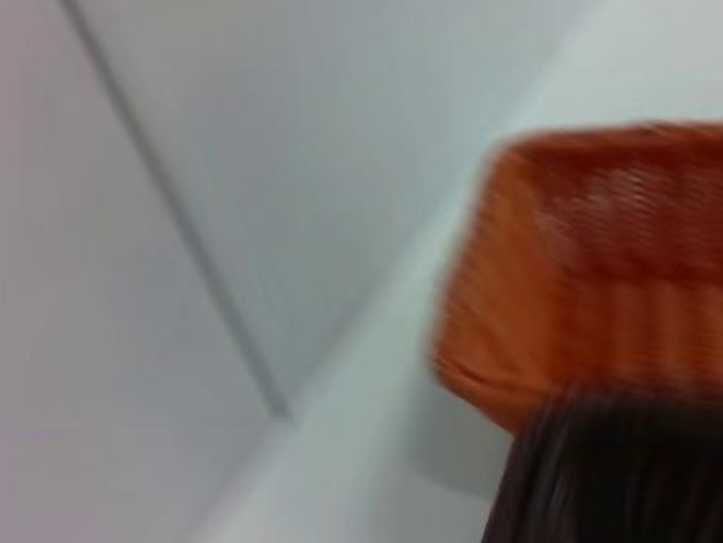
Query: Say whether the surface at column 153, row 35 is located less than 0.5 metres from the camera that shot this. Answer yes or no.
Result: yes
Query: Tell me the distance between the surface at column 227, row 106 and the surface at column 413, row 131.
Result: around 0.184 metres
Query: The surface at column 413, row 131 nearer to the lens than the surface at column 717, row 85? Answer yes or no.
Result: yes
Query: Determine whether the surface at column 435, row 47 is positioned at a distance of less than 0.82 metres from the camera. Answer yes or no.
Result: yes
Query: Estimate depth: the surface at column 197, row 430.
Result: around 0.459 metres
